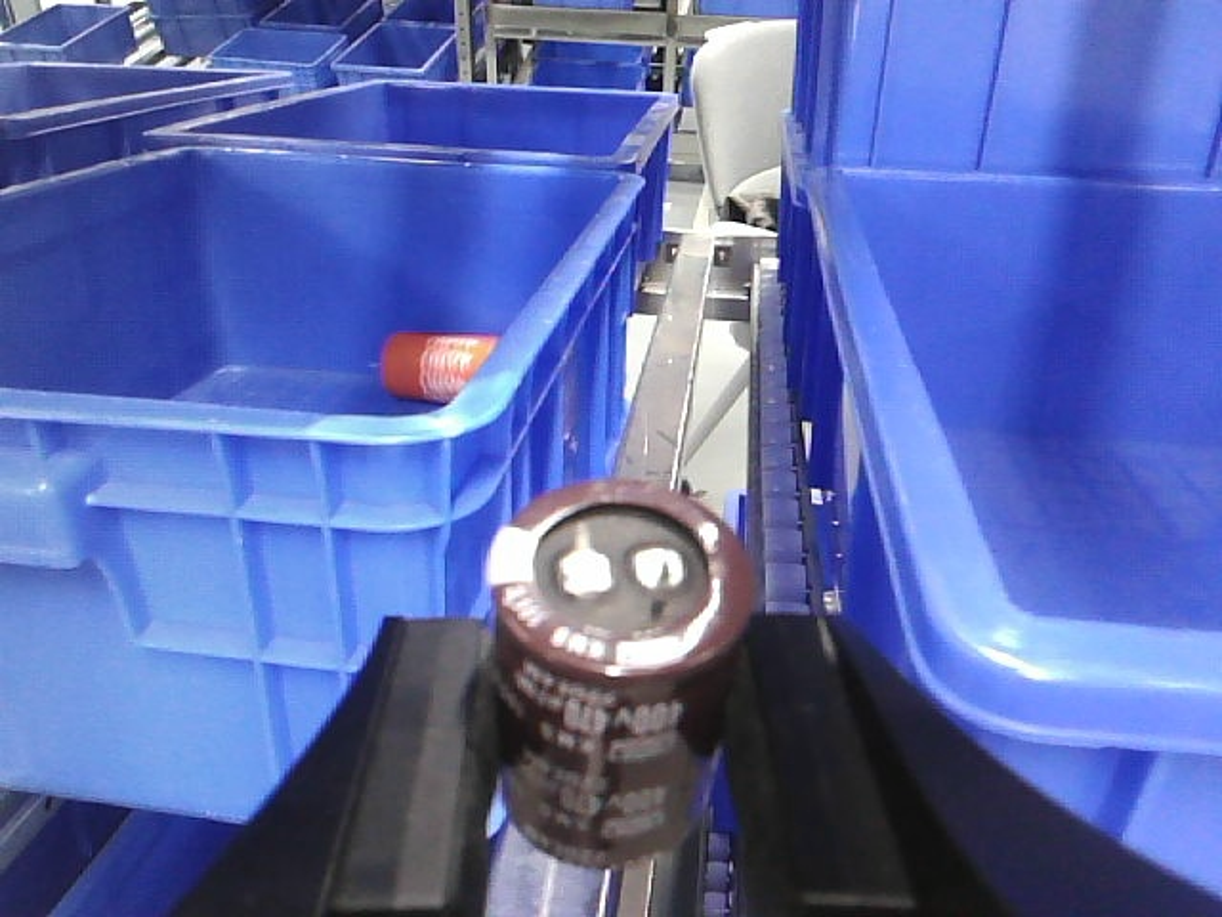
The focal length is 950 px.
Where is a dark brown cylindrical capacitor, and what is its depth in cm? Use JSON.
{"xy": [617, 673], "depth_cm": 8.9}
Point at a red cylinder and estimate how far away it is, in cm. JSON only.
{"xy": [436, 358], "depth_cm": 65.7}
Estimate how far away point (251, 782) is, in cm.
30.9
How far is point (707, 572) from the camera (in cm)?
10.1
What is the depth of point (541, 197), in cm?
61.1
